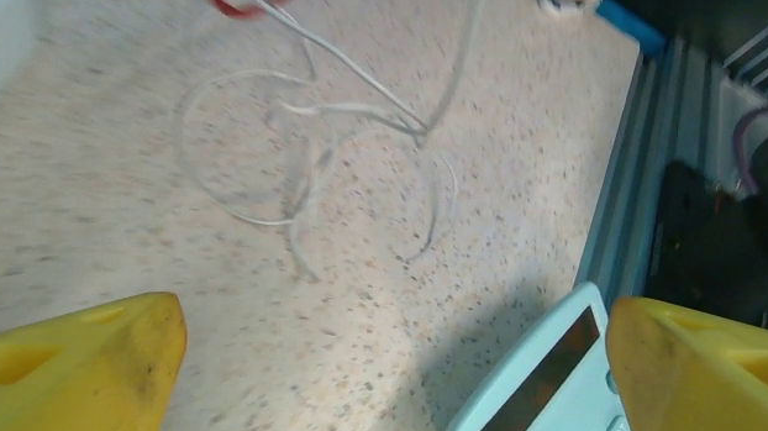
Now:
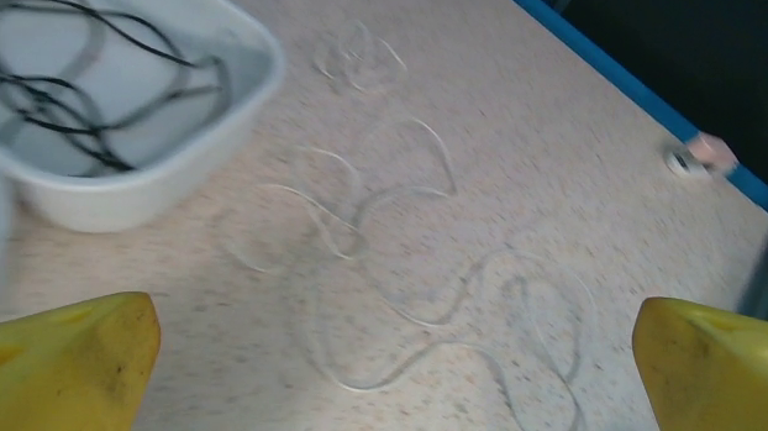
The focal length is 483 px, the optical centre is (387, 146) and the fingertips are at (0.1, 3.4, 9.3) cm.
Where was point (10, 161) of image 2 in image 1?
out of view
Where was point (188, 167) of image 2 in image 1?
out of view
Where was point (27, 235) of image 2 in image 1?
out of view
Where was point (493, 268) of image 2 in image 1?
[377, 144]
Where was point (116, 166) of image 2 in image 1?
out of view
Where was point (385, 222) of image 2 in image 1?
[245, 119]
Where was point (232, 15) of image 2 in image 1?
out of view
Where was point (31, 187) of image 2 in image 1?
out of view
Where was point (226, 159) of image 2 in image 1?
[8, 81]
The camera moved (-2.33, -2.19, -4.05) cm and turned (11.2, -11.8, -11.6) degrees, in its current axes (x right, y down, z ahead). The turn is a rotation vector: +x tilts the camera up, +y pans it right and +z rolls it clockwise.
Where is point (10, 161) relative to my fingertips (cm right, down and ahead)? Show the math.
In image 1: out of view, so can't triangulate
Depth ≈ 19.8 cm
Right of the camera ≈ -15.7 cm
Down from the camera ≈ 0.6 cm
Offset = (right, down, depth) - fingertips = (-15.7, 0.6, 19.8) - (0.1, 3.4, 9.3) = (-15.8, -2.8, 10.5) cm
Would closing now pinch that exact spot? no
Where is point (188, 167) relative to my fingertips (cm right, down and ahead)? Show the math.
In image 1: out of view, so can't triangulate
Depth ≈ 24.7 cm
Right of the camera = (x - centre x) * depth / focal length = (188 - 387) * 24.7 / 483 = -10.2 cm
Down from the camera = (y - centre y) * depth / focal length = (167 - 146) * 24.7 / 483 = 1.1 cm
Offset = (right, down, depth) - fingertips = (-10.2, 1.1, 24.7) - (0.1, 3.4, 9.3) = (-10.3, -2.3, 15.4) cm
Would closing now pinch that exact spot? no
